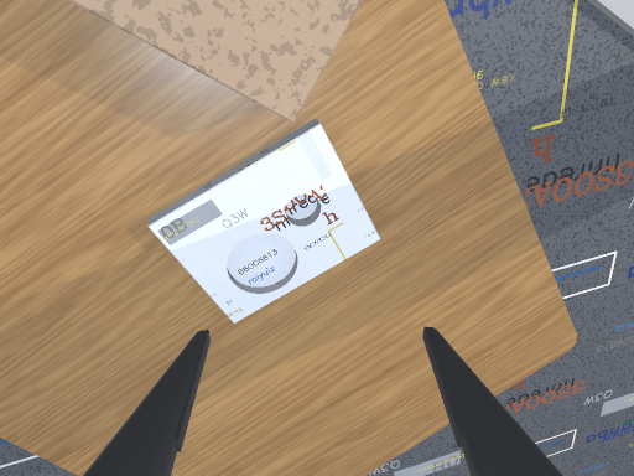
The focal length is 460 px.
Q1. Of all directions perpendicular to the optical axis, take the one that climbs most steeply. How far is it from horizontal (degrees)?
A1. 33

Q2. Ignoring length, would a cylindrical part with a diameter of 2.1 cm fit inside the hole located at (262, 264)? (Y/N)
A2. Y

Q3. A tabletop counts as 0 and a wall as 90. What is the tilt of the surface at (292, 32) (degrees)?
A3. 0

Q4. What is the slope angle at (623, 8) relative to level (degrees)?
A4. 0

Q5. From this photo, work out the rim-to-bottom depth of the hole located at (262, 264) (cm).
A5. 0.5

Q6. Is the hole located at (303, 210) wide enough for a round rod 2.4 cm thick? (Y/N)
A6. N

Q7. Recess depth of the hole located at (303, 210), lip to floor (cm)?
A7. 0.7

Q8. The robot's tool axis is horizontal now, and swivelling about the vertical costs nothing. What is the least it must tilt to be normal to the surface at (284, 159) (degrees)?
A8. 90

